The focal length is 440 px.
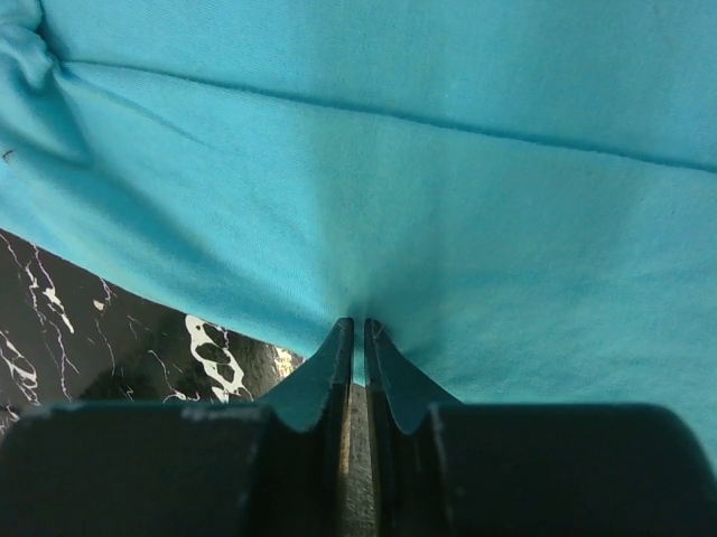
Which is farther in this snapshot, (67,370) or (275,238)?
(67,370)

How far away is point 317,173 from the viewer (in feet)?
0.436

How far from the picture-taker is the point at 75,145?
154mm

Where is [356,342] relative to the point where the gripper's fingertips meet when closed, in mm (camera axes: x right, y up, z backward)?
(0, -4, -1)

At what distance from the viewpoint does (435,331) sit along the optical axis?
144 mm

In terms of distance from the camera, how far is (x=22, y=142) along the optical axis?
155 mm

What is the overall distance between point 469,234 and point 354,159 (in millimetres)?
40

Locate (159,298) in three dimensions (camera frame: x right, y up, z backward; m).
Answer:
(-0.081, -0.010, -0.175)

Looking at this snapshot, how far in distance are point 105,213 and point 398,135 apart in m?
0.112

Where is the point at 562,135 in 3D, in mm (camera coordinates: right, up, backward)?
(50, 35, -110)

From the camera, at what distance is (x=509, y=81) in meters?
0.109

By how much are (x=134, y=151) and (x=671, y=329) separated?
176 mm

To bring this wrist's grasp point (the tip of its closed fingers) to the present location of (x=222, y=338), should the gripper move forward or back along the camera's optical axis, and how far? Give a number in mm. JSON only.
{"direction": "forward", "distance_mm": 35}

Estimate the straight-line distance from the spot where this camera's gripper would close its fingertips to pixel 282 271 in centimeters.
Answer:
3.3

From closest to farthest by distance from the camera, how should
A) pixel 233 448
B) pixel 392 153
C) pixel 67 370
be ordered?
pixel 233 448, pixel 392 153, pixel 67 370

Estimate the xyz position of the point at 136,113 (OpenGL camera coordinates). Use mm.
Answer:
(-74, 52, -142)

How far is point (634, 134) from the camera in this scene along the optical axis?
105 millimetres

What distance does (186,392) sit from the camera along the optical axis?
0.701ft

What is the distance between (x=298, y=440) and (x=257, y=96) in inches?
4.31

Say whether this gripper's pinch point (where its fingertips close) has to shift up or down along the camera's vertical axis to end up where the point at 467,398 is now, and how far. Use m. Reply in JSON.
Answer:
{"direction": "down", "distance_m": 0.024}

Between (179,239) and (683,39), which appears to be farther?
(179,239)

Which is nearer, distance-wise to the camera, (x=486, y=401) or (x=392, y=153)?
(x=392, y=153)

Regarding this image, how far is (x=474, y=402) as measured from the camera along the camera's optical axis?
5.89 inches

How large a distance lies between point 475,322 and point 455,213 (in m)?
0.036

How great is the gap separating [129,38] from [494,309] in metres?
0.140

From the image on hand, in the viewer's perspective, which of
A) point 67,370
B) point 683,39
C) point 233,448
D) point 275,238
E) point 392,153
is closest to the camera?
point 233,448

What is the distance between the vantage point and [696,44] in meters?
0.091
